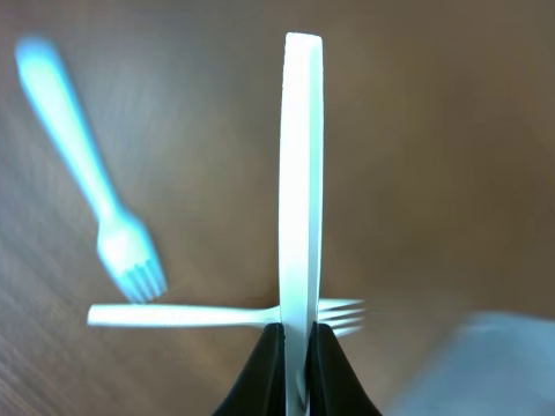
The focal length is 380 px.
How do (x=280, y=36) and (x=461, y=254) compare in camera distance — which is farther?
(x=461, y=254)

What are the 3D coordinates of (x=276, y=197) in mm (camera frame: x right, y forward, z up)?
(0, 264, 8)

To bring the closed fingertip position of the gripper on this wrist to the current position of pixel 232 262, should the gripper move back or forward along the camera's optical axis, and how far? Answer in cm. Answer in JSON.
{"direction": "forward", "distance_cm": 15.7}

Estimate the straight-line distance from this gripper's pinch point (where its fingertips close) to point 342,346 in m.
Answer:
0.188

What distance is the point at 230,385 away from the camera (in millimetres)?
244

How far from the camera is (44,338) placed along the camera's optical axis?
221 millimetres

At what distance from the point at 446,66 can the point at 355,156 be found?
0.123 meters

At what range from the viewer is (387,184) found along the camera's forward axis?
0.287 meters

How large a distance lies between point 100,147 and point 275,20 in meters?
0.152

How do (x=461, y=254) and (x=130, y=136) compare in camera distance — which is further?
(x=461, y=254)

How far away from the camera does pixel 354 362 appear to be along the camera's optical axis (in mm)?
268

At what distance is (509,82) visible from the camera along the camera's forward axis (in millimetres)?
329

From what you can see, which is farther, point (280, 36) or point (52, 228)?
point (280, 36)

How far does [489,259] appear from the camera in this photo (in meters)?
0.306

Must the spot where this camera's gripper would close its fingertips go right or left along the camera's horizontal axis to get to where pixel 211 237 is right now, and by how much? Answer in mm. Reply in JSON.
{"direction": "left", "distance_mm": 48}

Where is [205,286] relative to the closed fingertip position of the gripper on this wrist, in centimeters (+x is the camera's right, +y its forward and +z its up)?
(-5.2, 15.1, -1.7)

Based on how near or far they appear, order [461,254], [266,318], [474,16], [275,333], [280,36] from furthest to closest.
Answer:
1. [474,16]
2. [461,254]
3. [280,36]
4. [266,318]
5. [275,333]

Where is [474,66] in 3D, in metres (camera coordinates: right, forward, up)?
(0.174, 0.320, 0.125)

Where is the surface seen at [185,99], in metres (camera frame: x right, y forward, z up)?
(-0.061, 0.253, 0.072)

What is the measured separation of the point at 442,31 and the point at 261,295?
0.876 ft

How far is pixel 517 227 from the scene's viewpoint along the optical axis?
317 millimetres

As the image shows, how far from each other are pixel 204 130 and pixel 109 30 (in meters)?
0.085

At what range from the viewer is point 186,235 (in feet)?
0.807

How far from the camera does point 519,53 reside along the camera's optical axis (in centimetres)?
33.1

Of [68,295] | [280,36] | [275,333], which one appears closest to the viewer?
[275,333]

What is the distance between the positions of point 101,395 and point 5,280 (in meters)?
0.086

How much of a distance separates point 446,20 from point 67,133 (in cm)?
31.0
